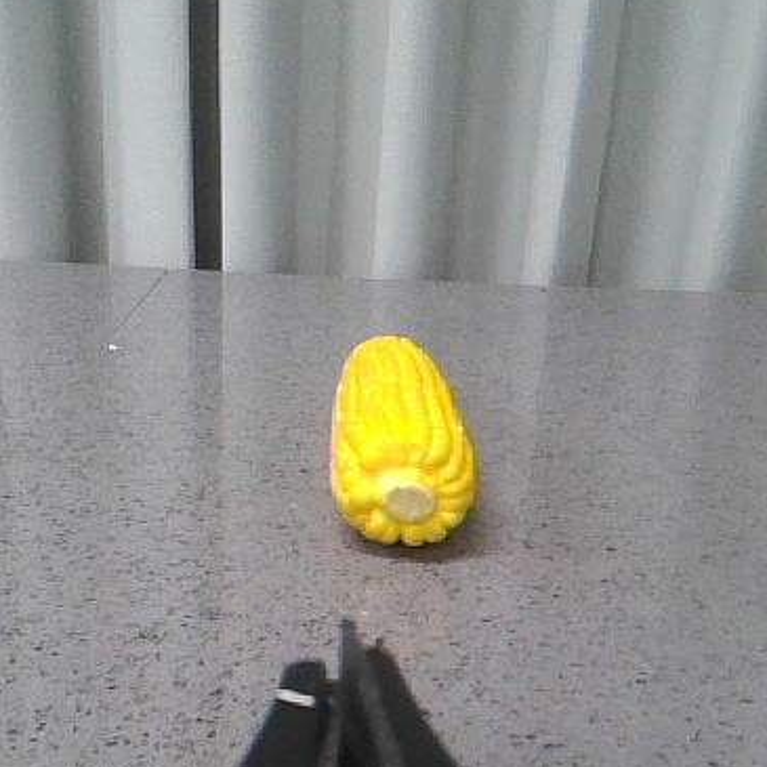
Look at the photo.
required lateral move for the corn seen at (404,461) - Right
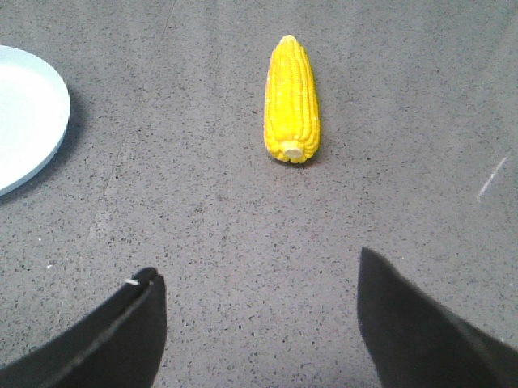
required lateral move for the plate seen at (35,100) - Left
